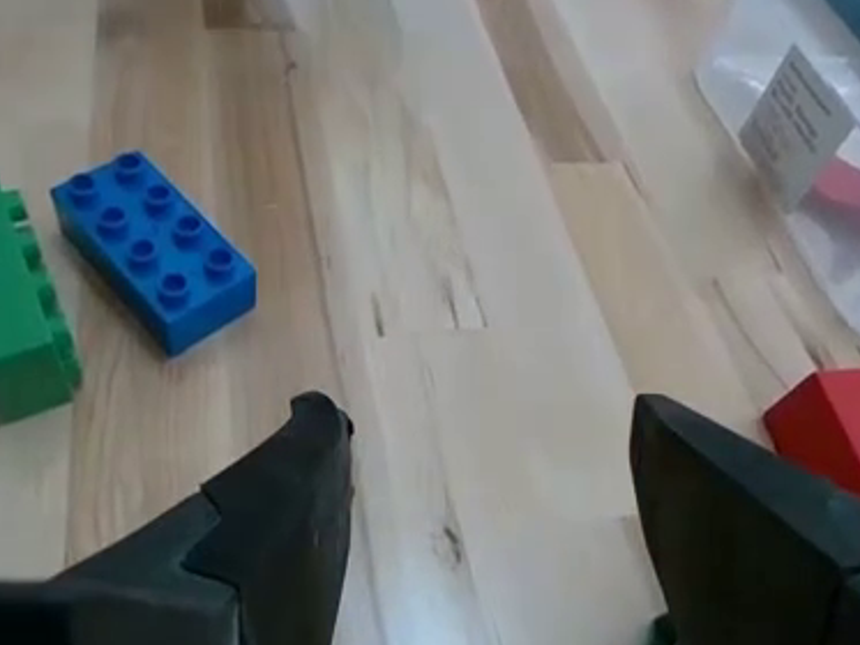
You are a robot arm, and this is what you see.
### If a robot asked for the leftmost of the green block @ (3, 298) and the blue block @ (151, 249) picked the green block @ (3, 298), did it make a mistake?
no

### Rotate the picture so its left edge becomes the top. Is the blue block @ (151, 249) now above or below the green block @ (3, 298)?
below

